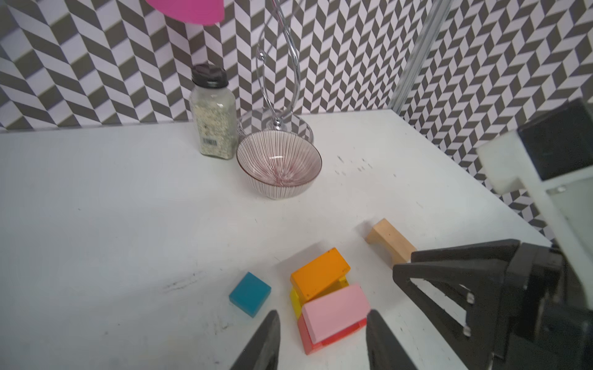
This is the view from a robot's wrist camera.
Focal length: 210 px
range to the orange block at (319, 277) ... 20.7cm
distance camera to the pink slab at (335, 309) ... 19.0cm
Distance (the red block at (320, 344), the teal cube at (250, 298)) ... 7.8cm
